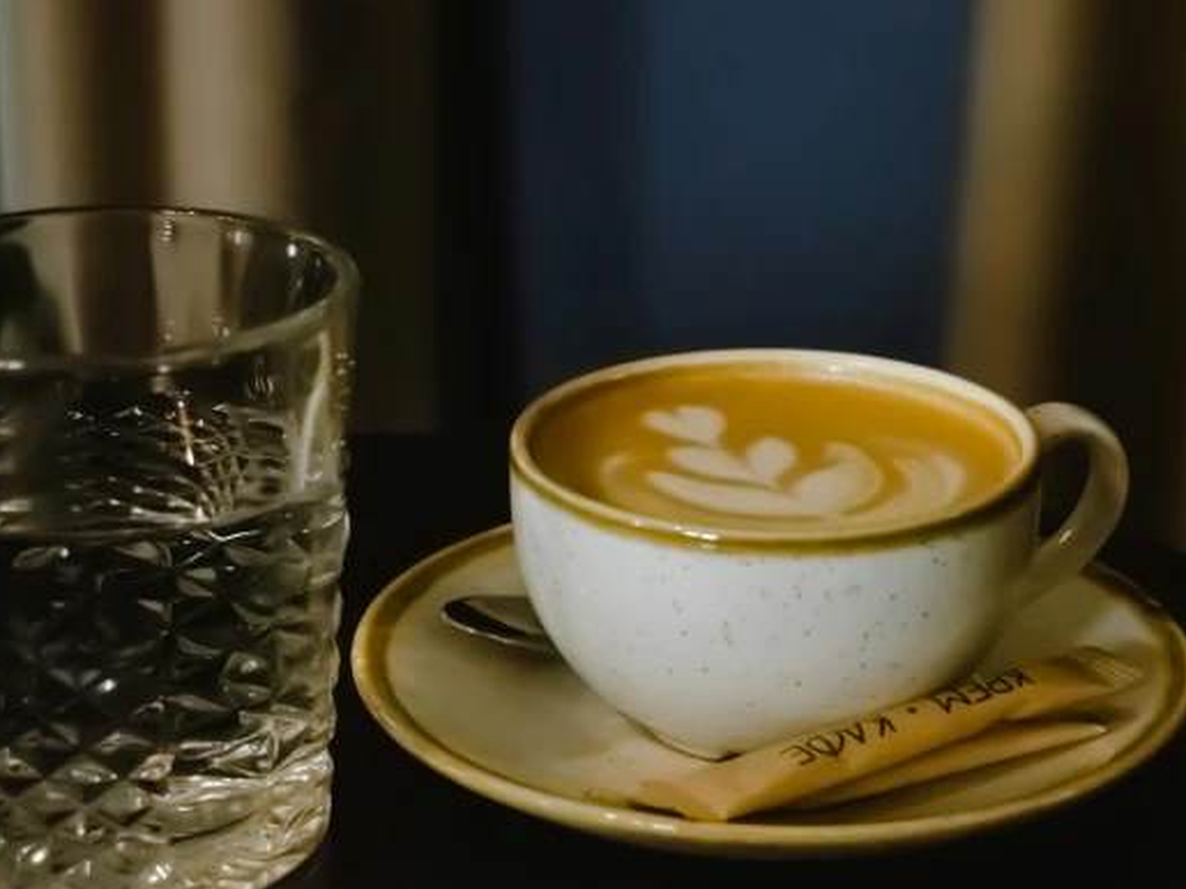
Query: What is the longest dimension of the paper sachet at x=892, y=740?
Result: 88 mm
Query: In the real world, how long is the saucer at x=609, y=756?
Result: 148 mm
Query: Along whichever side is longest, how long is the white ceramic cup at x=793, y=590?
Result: 100 mm
